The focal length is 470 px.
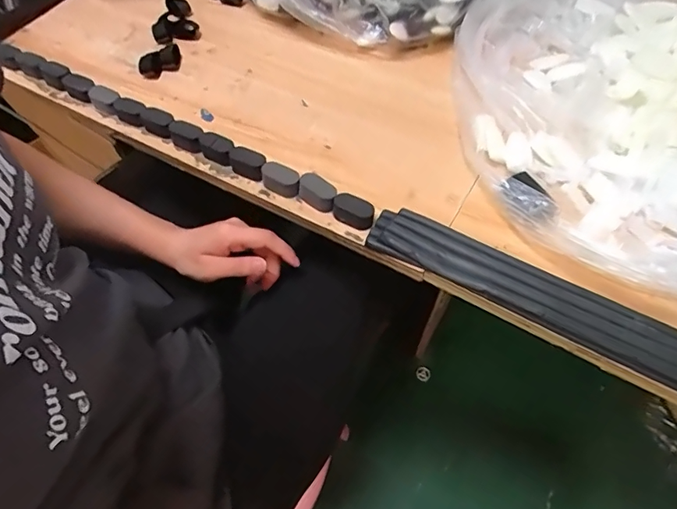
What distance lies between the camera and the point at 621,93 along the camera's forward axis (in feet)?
1.672

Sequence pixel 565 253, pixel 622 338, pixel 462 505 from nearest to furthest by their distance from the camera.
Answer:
pixel 622 338 < pixel 565 253 < pixel 462 505

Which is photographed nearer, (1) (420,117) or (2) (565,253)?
(2) (565,253)

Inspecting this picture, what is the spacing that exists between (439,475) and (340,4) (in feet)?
3.177

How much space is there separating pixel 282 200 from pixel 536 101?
295mm

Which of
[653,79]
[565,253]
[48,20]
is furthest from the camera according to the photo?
[48,20]

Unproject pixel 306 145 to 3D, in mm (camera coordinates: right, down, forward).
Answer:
(-32, -110, 471)

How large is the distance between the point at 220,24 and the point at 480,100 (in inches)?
14.14

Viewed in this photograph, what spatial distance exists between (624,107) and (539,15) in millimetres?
181

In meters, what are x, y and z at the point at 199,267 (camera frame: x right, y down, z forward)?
(-0.133, 0.012, 0.447)

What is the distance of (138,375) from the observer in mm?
353

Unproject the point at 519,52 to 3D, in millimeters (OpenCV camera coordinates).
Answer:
(226, -252, 583)

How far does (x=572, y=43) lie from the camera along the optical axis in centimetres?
58.2

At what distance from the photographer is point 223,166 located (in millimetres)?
453

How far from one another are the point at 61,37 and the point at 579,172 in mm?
622

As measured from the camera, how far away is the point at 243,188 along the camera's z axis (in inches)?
17.54

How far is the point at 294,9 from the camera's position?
556 mm

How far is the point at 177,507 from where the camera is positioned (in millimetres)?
338

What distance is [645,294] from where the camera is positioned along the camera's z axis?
15.30 inches

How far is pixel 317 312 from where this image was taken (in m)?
0.517

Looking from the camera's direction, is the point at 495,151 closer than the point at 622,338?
No

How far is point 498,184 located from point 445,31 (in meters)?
0.253
